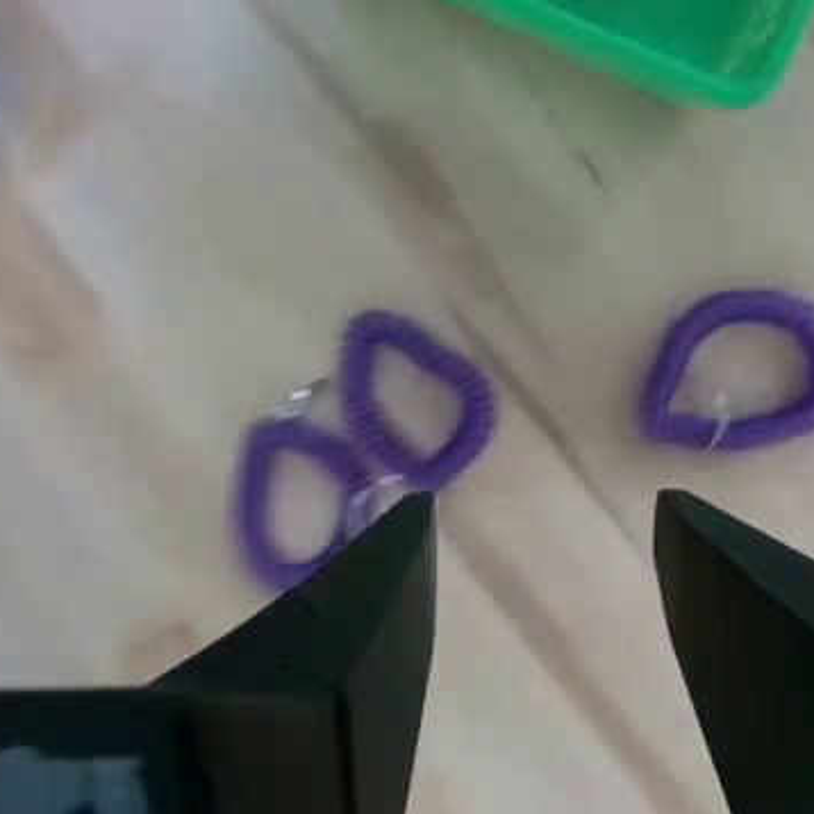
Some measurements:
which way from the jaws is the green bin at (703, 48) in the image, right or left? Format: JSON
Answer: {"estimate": "right"}
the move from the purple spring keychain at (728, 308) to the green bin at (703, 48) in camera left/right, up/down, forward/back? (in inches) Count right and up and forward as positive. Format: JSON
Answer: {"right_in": -0.3, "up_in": 2.6, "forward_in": -0.2}
